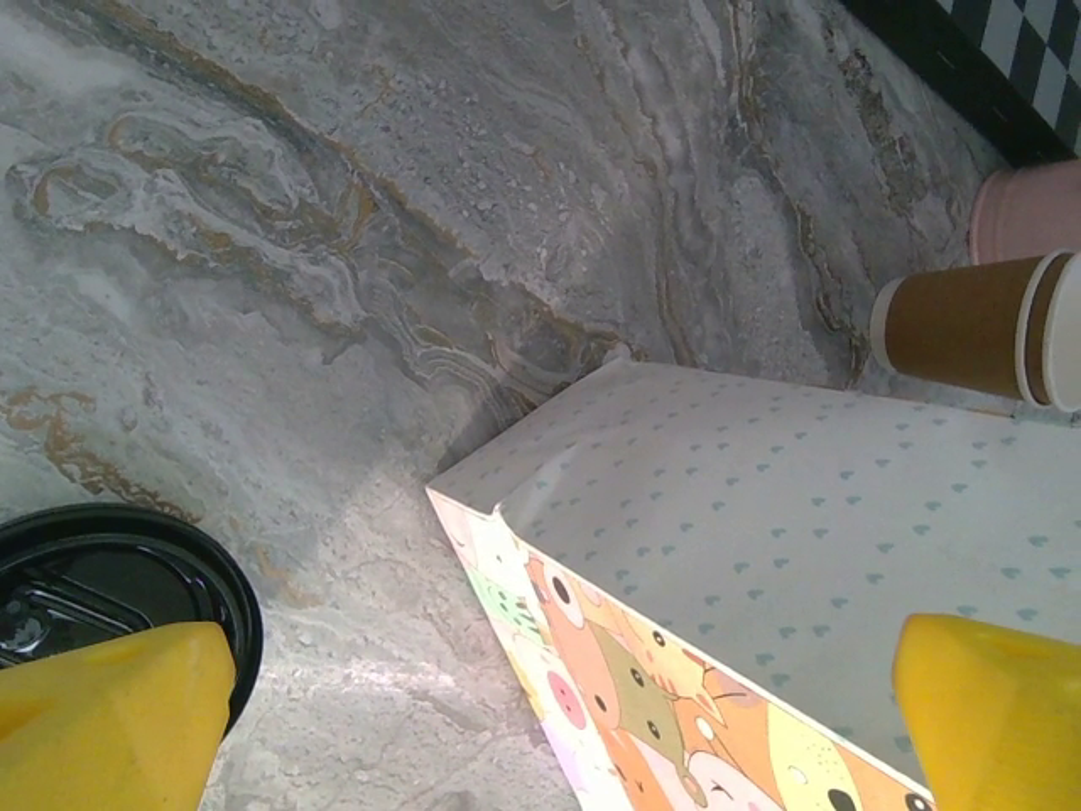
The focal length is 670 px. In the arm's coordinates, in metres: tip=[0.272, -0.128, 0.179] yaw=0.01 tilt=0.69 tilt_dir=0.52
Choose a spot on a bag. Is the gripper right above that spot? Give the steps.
Bag: at (760, 539)
Where the gripper would land: (277, 459)
Offset right in the image ~ 0.080 m
Offset up in the image ~ -0.007 m
Image right, in the arm's axes = (cos(yaw), sin(yaw)) = (cos(0.01), sin(0.01)) = (1.000, 0.010)
Image up, in the arm's axes = (-sin(yaw), cos(yaw)) = (-0.010, 1.000)
Move = offset right * image right + offset up * image up = 0.080 * (1.000, 0.010) + (-0.007) * (-0.010, 1.000) = (0.080, -0.006) m
Target = tip + move = (0.272, -0.128) + (0.080, -0.006) = (0.352, -0.134) m
Distance to move = sqrt(0.080**2 + (-0.006)**2) = 0.080 m
Lined up (within 0.02 m)? 0.080 >= 0.02, so no
